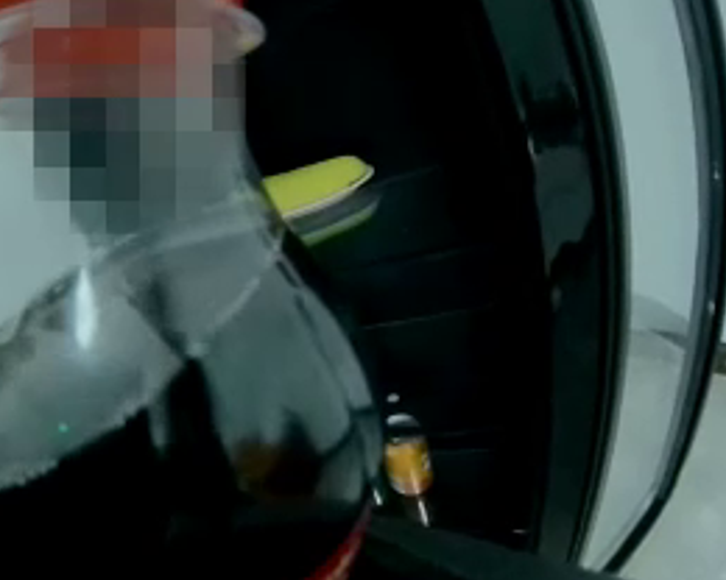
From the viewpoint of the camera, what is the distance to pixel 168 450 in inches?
2.34

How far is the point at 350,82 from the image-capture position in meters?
0.516

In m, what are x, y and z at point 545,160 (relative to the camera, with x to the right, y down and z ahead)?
(0.098, -0.066, 0.232)

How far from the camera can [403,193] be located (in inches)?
22.30

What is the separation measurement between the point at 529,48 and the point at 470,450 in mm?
579

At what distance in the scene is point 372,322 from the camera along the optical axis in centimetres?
69.8

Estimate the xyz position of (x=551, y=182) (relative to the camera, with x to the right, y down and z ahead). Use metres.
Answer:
(0.102, -0.055, 0.236)

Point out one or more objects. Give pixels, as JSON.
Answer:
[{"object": "cola bottle", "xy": [129, 408]}]

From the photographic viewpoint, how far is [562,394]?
0.312 meters

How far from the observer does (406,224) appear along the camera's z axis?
58.7 centimetres

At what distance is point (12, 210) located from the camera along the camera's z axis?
2.31 inches

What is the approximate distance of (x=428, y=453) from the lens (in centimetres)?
61.6
